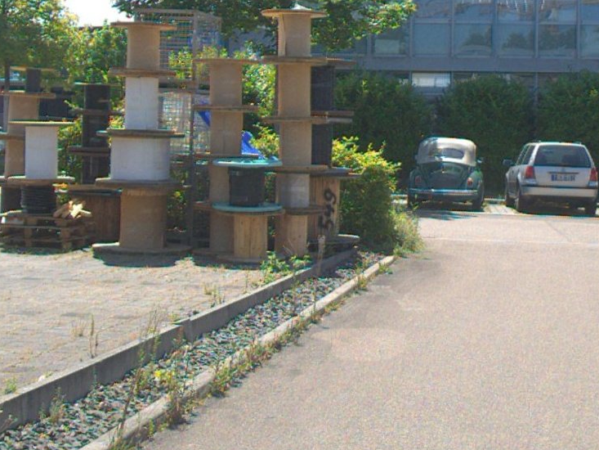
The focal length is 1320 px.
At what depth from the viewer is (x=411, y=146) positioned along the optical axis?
3376cm

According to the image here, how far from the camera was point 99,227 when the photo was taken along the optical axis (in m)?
17.1

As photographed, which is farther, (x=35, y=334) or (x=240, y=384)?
(x=35, y=334)

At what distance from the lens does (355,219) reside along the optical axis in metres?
17.9

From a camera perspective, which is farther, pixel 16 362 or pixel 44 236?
pixel 44 236

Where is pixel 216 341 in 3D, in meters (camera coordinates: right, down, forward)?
(-0.61, 0.81, 9.81)

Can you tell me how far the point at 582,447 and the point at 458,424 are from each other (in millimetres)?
822

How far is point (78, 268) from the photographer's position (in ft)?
46.4

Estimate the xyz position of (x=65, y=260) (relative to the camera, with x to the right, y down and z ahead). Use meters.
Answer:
(-2.61, 0.37, 15.01)

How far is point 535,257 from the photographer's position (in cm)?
1748

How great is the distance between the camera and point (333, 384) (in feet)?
28.6

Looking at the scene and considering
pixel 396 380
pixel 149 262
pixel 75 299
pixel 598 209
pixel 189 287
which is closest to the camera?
pixel 396 380

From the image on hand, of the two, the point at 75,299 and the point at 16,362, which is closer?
the point at 16,362

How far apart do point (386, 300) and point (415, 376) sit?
13.8 feet

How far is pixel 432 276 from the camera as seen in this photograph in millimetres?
15195

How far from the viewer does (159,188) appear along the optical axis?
15657 millimetres

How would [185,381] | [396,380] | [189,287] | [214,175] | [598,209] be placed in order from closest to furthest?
[185,381] → [396,380] → [189,287] → [214,175] → [598,209]

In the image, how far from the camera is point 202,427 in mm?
7388

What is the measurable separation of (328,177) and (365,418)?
872cm

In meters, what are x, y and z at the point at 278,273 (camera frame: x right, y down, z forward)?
(-0.21, 0.47, 13.60)

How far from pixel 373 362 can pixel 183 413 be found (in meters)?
2.33

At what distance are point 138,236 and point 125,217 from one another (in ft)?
0.89

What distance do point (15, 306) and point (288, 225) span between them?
17.6ft
